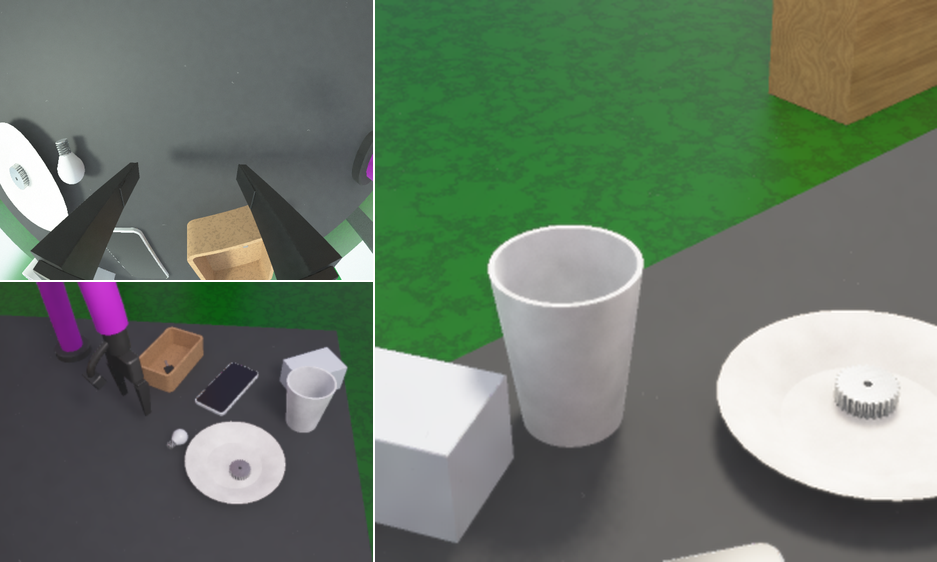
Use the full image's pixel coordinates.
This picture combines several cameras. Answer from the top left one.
- How far is the phone from where the picture was taken? Give it in cm.
- 20.1 centimeters
- If I wanted my jaws lined up with the phone, how far would I slide sideways? Give it in cm.
- Left: 7.6 centimeters
- Compare the plate and the bulb: which is nearer the fingertips?
- The bulb
- What planar move lines the claw up with the gear, no forward motion? Give it in cm.
- Left: 23.8 centimeters, then down: 3.5 centimeters
- Give the along-axis distance from the fingertip plane to the gear. Give it in cm.
- 1.4 centimeters
